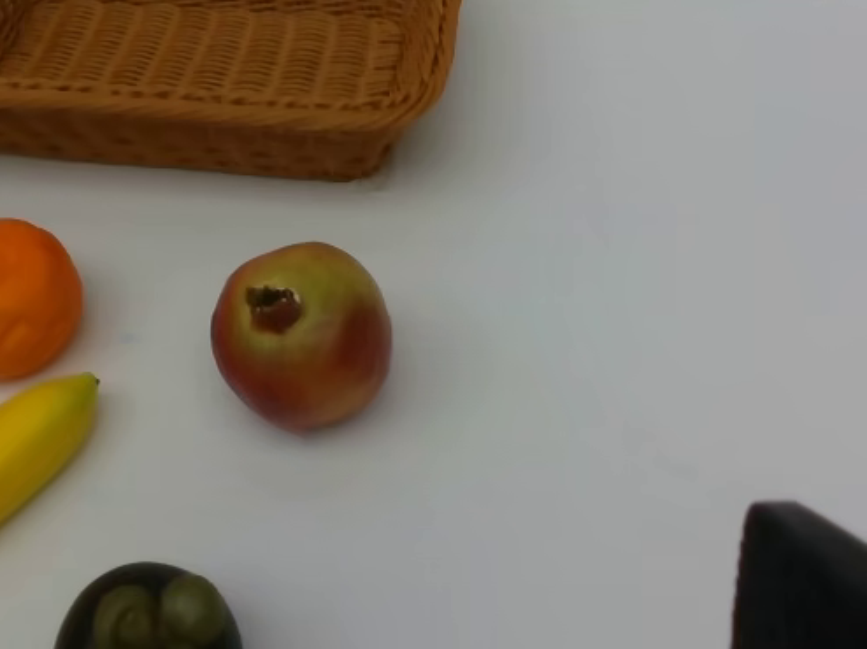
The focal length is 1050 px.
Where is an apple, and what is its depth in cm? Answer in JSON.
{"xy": [300, 334], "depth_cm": 39.7}
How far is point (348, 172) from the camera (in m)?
0.545
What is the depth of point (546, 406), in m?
0.453
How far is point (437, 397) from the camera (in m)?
0.460
